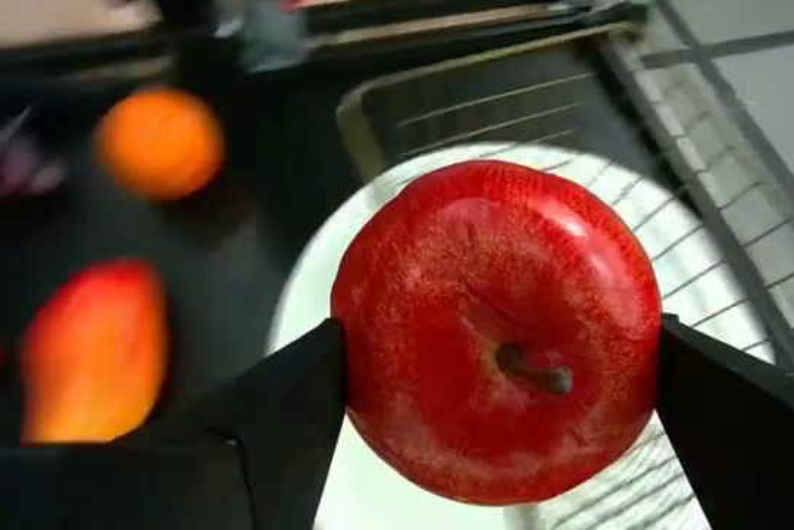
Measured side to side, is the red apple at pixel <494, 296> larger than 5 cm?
yes
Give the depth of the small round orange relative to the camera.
31.5 cm
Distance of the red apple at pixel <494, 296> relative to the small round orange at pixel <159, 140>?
31.6 cm
